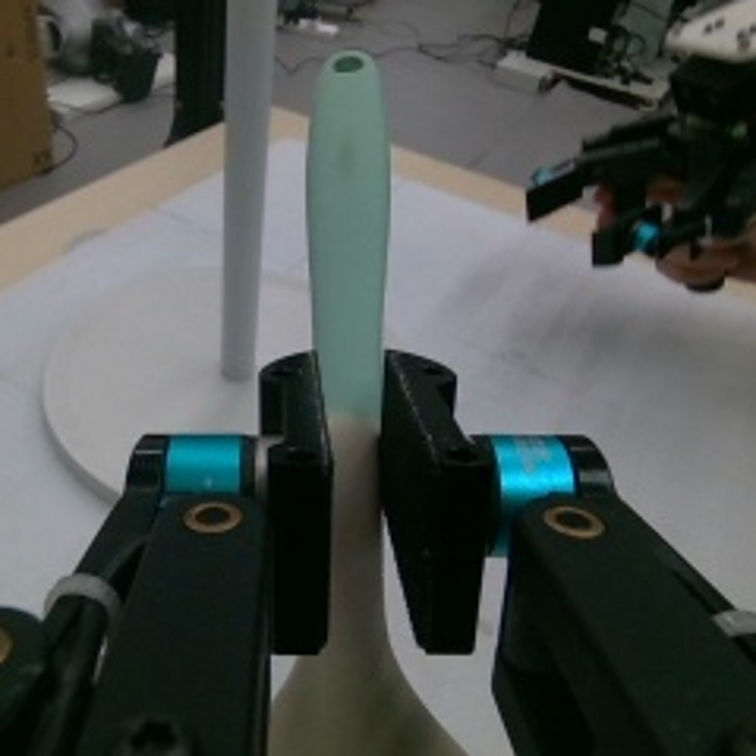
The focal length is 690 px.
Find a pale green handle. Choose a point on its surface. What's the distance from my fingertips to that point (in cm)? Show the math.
Where the fingertips would meet: at (342, 423), depth ≈ 11.4 cm
Pale green handle: at (351, 137), depth ≈ 14.0 cm
Forward = object depth − fingertip depth = 14.0 − 11.4 = 2.6 cm
Right of the fingertips ≈ 0.4 cm
Down from the fingertips ≈ -5.7 cm
Distance = √(forward² + right² + down²) = √(2.6² + 0.4² + (-5.7)²) = 6.3 cm
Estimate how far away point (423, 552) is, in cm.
7.7
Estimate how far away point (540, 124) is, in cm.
256.6
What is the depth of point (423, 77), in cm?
284.6
